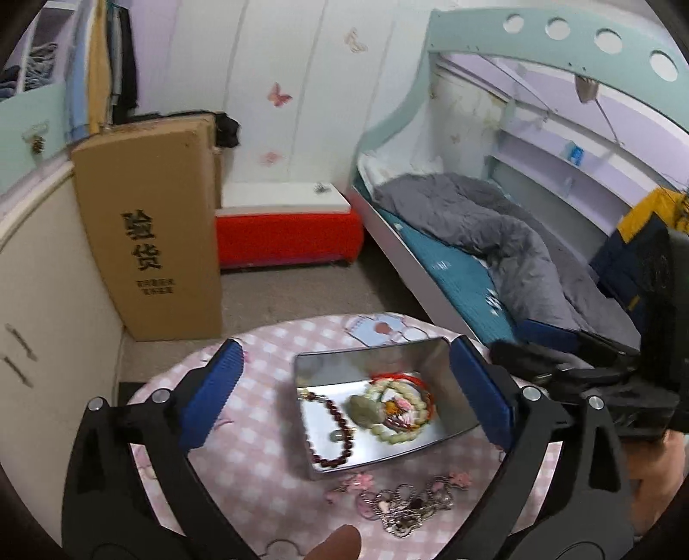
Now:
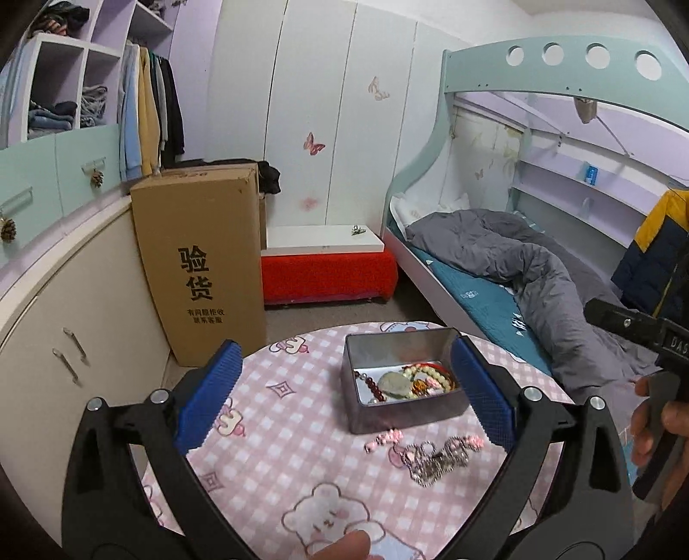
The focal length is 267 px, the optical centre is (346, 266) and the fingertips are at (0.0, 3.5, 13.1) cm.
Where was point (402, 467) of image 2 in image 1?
[373, 517]
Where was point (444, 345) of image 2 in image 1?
[429, 354]
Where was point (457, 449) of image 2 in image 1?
[439, 492]
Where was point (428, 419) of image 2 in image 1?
[406, 456]
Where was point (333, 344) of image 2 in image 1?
[280, 349]
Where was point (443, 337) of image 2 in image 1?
[428, 348]
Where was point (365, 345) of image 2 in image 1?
[322, 358]
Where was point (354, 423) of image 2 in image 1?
[310, 466]
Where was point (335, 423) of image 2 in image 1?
[286, 465]
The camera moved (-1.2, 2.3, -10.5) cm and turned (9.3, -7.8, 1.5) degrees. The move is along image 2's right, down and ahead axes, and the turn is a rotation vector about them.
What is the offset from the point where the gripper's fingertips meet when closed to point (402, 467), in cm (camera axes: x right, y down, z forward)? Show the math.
In image 1: (373, 517)
Lens distortion: too large to triangulate
Depth ≈ 21.1 cm
Right of the camera ≈ 5.7 cm
Down from the camera ≈ 20.5 cm
Offset = (right, down, depth) − fingertips = (5.7, 20.5, 21.1) − (0.0, 3.5, 13.1) = (5.7, 17.0, 8.0) cm
Would closing now pinch that exact spot? no
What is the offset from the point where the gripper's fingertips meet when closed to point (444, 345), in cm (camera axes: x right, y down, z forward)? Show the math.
In image 1: (429, 354)
Lens distortion: small
Corrected for the turn = (429, 354) rotated by (-9.3, 7.8, -1.5) degrees = (482, 409)
Parallax in y = 409 − 345 = 64 px
Pixels from centre = 409 − 266 = 143 px
Depth = (focal length × move down − pixels from centre × move ahead) ÷ parallax = (267 × 2.3 − 143 × (-10.5)) ÷ 64 = (614.1 − (-1501.5)) ÷ 64 = 2115.6 ÷ 64 = 33.1 cm
Right of the camera ≈ 13.1 cm
Down from the camera ≈ 10.5 cm
Offset = (right, down, depth) − fingertips = (13.1, 10.5, 33.1) − (0.0, 3.5, 13.1) = (13.1, 7.0, 20.0) cm
Would closing now pinch that exact spot? no
